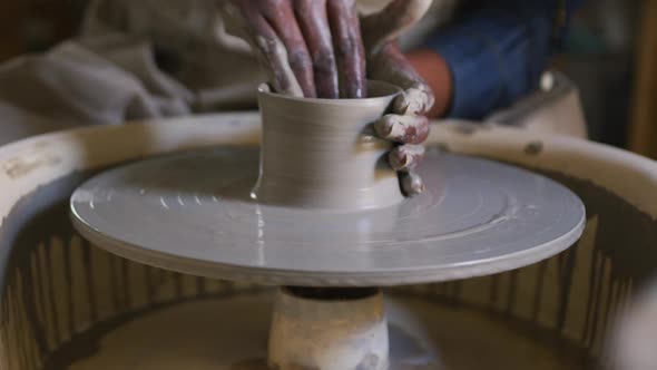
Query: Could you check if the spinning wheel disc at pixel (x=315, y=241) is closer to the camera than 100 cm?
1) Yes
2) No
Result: 1
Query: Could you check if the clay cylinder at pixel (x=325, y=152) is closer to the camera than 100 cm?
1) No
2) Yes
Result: 2
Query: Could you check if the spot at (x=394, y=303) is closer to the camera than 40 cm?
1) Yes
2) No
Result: 2
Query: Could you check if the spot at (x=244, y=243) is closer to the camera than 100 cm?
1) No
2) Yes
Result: 2
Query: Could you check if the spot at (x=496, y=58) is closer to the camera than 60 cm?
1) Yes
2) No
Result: 2
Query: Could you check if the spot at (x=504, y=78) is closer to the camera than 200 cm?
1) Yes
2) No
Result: 1
